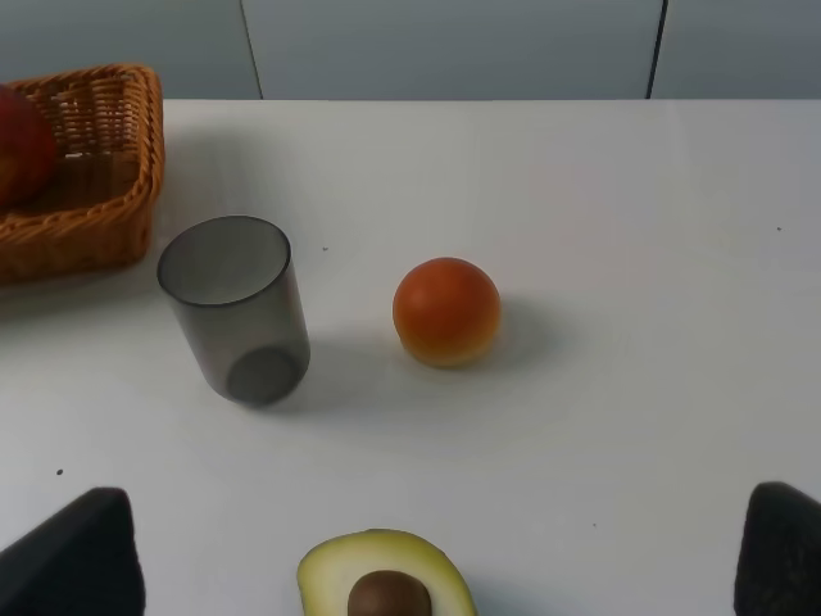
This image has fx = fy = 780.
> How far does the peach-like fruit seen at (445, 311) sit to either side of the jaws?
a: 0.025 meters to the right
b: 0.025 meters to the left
a
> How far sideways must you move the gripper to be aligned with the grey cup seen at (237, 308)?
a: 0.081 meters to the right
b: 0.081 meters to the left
b
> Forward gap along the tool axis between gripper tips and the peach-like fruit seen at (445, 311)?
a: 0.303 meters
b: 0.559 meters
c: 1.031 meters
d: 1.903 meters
a
